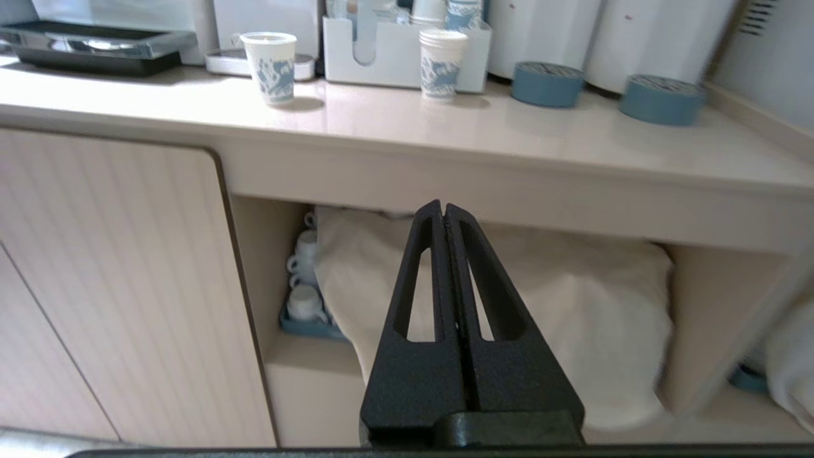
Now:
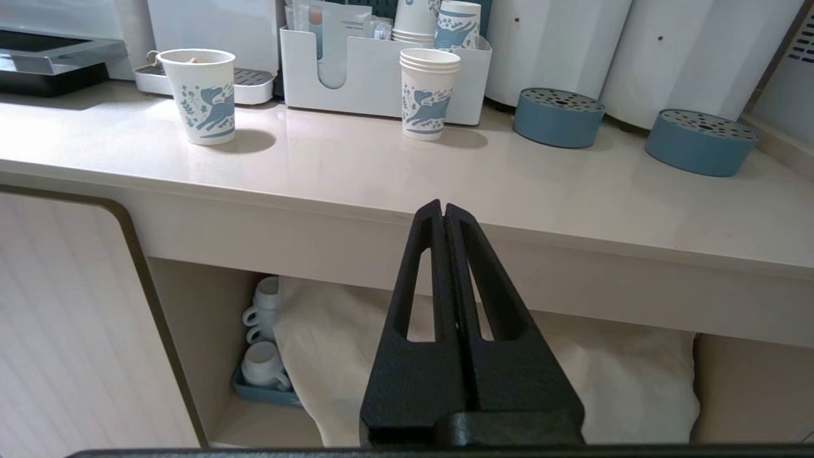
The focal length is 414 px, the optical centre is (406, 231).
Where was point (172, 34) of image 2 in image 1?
[232, 25]
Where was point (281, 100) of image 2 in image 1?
[322, 77]
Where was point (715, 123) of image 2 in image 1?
[673, 84]
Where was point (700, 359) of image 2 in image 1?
[673, 288]
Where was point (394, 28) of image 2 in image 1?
[412, 15]
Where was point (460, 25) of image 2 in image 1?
[466, 10]
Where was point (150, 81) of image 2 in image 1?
[217, 63]
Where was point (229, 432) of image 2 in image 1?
[281, 357]
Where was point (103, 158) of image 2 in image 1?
[202, 115]
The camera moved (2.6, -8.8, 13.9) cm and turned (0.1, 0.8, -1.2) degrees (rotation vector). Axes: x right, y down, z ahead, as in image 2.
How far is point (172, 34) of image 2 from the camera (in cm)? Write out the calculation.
Same point in image 1: (232, 25)
Lens distortion: small
Without the rotation = (232, 25) rotated by (-0.1, -0.8, 1.2) degrees = (230, 21)
Disparity in x = 230 − 172 = 58 px
Pixels from centre = 230 − 406 = -176 px
Depth = (focal length × move right − pixels from centre × move ahead) ÷ disparity = (414 × 2.6 − (-176) × 13.9) ÷ 58 = (1076.4 − (-2446.4)) ÷ 58 = 3522.8 ÷ 58 = 60.7 cm
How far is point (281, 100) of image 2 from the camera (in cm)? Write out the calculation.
Same point in image 1: (322, 77)
Lens distortion: small
Without the rotation = (322, 77) rotated by (-0.1, -0.8, 1.2) degrees = (319, 76)
Disparity in x = 319 − 281 = 38 px
Pixels from centre = 319 − 406 = -87 px
Depth = (focal length × move right − pixels from centre × move ahead) ÷ disparity = (414 × 2.6 − (-87) × 13.9) ÷ 38 = (1076.4 − (-1209.3)) ÷ 38 = 2285.7 ÷ 38 = 60.1 cm
